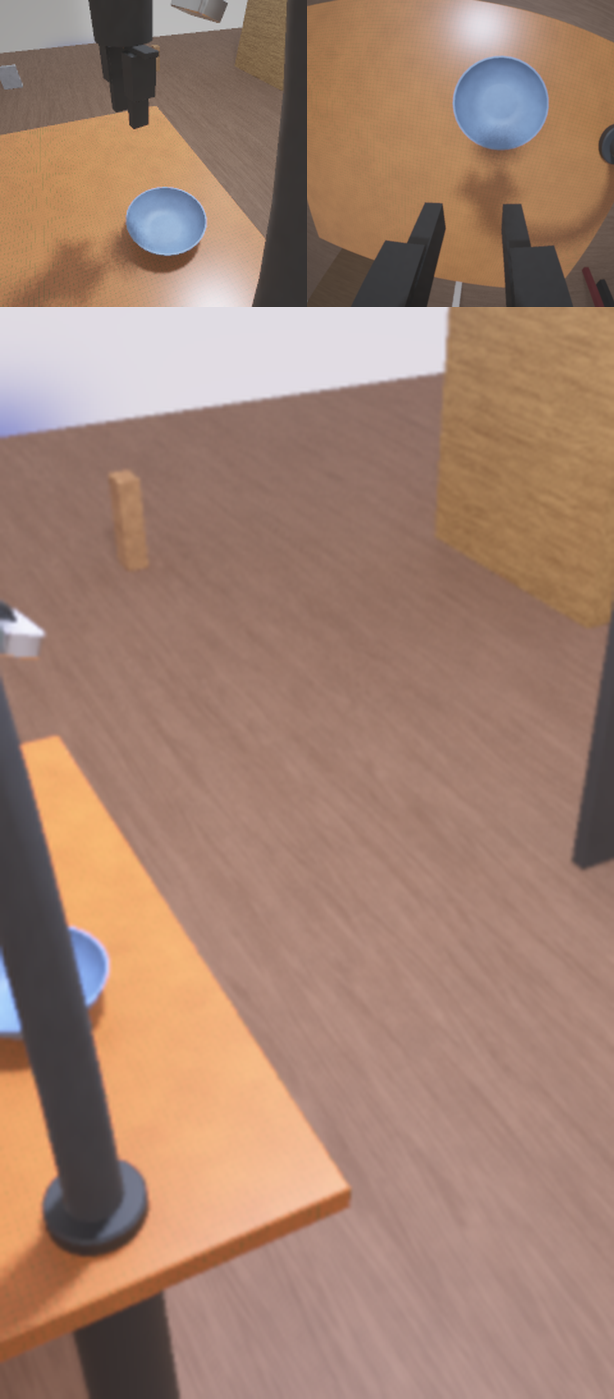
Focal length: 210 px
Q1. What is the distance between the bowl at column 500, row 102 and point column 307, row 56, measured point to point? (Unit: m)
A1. Around 0.479 metres.

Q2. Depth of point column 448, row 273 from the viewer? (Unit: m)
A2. Around 0.576 metres.

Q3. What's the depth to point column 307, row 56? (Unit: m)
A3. Around 0.381 metres.

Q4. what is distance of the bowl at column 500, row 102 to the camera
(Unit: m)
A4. Around 0.370 metres.

